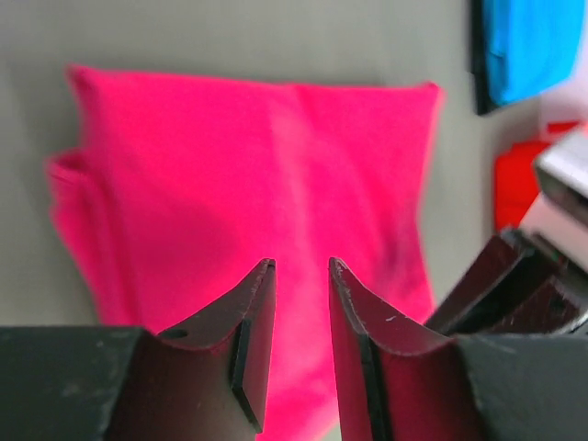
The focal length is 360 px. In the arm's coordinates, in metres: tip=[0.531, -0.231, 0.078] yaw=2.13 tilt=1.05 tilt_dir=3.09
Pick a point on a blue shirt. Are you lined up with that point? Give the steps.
Blue shirt: pixel (528, 47)
Going straight down, the gripper lands at: (247, 255)
Offset right in the picture ~ 0.349 m
Offset up in the picture ~ 0.184 m
Picture right, in the arm's axes = (cos(yaw), sin(yaw)) = (cos(2.13), sin(2.13)) = (-0.531, 0.848)
Picture up, in the arm's axes = (-sin(yaw), cos(yaw)) = (-0.848, -0.531)
Move = offset right * picture right + offset up * picture up = 0.349 * (-0.531, 0.848) + 0.184 * (-0.848, -0.531) = (-0.341, 0.198) m
Goal = tip + move = (0.531, -0.231) + (-0.341, 0.198) = (0.190, -0.033) m
Length of the move = sqrt((-0.341)**2 + 0.198**2) = 0.394 m
Lined up (within 0.02 m)? 0.394 >= 0.02, so no
